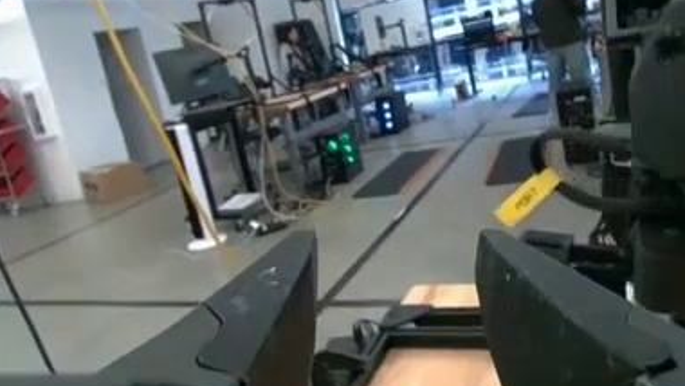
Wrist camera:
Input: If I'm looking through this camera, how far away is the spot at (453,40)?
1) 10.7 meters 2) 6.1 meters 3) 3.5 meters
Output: 2) 6.1 meters
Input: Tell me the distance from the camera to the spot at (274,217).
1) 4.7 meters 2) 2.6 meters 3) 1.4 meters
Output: 1) 4.7 meters
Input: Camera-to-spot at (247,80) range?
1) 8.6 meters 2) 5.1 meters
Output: 2) 5.1 meters
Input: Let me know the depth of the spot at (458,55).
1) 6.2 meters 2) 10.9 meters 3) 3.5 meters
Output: 1) 6.2 meters
